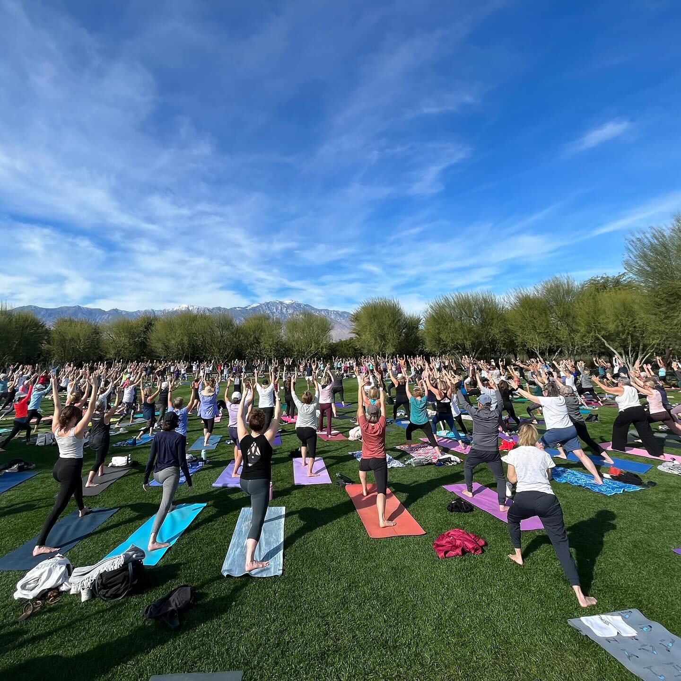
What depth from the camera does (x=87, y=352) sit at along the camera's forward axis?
59250 mm

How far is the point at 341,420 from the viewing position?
17.1 m

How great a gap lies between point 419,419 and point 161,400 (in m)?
10.3

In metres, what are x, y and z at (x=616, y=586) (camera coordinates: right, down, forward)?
(3.53, 3.15, 4.55)

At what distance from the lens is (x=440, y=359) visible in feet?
97.6

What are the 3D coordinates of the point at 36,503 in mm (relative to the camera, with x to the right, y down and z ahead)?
(-6469, 3469, 7570)

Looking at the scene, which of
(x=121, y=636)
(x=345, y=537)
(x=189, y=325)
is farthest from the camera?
(x=189, y=325)

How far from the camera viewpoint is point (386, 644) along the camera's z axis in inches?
148

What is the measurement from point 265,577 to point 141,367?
862 inches

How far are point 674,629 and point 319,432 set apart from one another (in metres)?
11.1

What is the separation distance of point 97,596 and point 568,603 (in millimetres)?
5797

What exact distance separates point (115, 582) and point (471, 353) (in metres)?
49.2

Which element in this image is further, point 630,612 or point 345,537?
point 345,537

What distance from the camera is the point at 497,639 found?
3787mm

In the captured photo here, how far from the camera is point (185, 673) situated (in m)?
3.40

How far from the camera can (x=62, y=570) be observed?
184 inches

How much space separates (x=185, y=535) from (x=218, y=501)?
4.75ft

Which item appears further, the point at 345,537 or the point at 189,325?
the point at 189,325

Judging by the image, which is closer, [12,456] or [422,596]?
[422,596]

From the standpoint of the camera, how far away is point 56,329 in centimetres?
5847

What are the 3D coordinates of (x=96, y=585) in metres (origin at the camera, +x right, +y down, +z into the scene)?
(-3.07, 3.08, 4.47)

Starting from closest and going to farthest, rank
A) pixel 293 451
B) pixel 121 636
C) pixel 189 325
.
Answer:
pixel 121 636, pixel 293 451, pixel 189 325

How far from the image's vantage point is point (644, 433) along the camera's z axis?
30.7 ft
